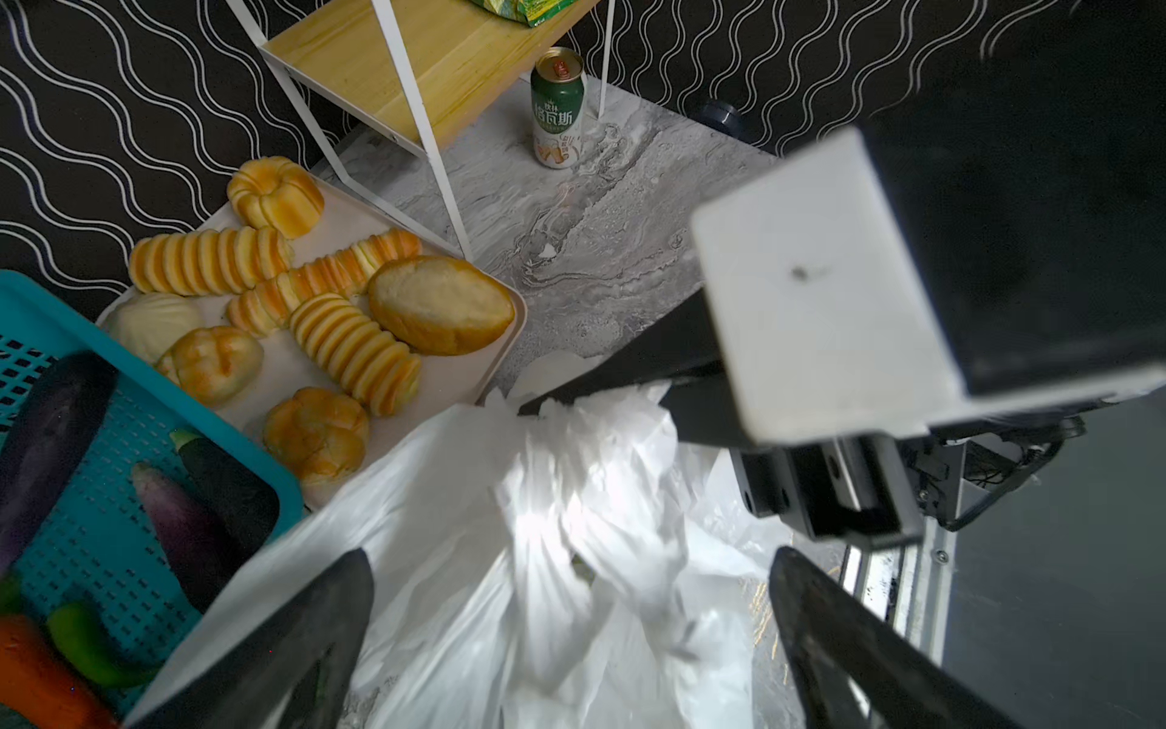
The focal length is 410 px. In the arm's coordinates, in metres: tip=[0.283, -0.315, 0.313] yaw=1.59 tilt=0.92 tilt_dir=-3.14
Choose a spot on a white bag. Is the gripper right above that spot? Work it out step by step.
White bag: pixel (507, 603)
Going straight down, the gripper lands at: (569, 576)
Offset right in the picture ≈ -0.014 m
Offset up in the picture ≈ -0.005 m
Picture right, in the arm's axes = (cos(yaw), sin(yaw)) = (cos(1.59), sin(1.59)) = (-0.019, 1.000)
Picture up, in the arm's axes = (-sin(yaw), cos(yaw)) = (-1.000, -0.019)
Move = offset right × picture right + offset up × picture up = -0.014 × (-0.019, 1.000) + (-0.005) × (-1.000, -0.019) = (0.005, -0.014) m
Target = tip + move = (0.283, -0.315) + (0.005, -0.014) = (0.288, -0.329) m
Distance to move = √(0.005² + (-0.014)²) = 0.015 m
Lined up (within 0.02 m)? 0.015 < 0.02, so yes
